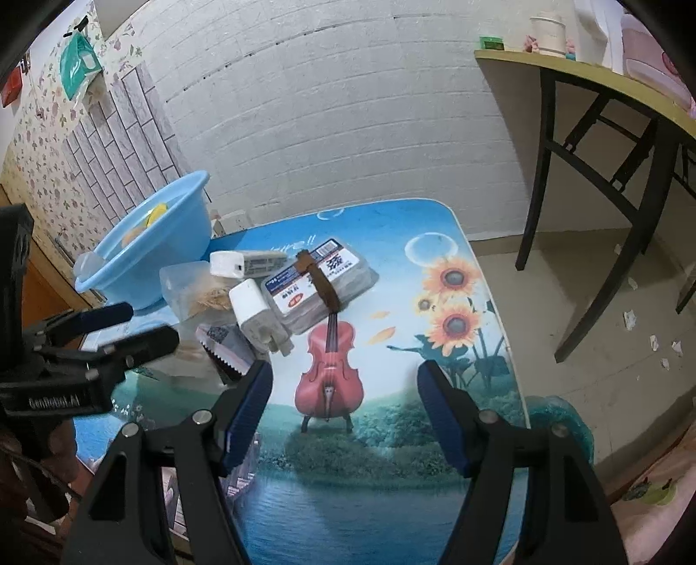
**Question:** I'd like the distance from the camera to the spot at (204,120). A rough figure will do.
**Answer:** The depth is 57 cm.

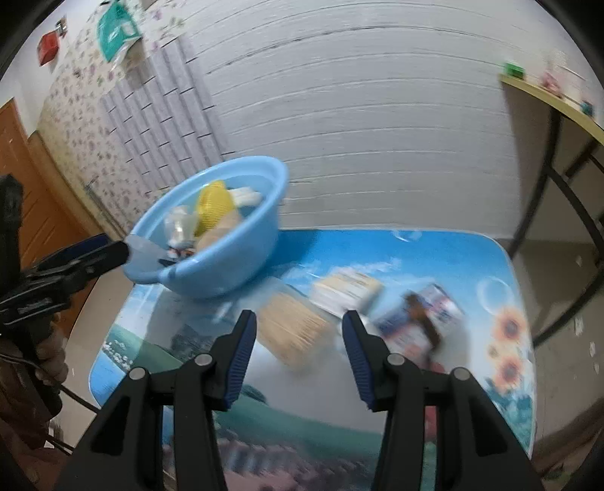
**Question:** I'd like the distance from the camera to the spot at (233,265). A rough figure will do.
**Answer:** The depth is 24 cm.

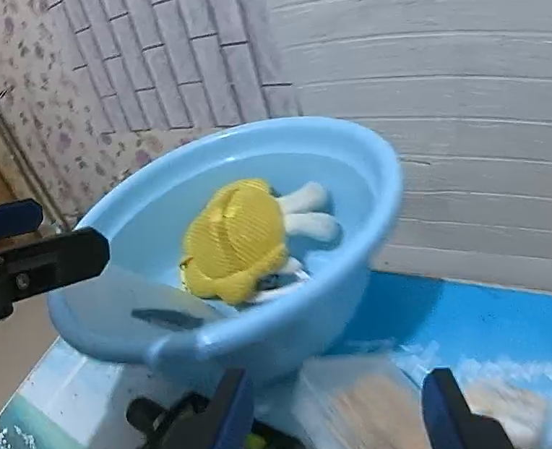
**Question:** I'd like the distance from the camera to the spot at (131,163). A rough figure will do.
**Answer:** The depth is 120 cm.

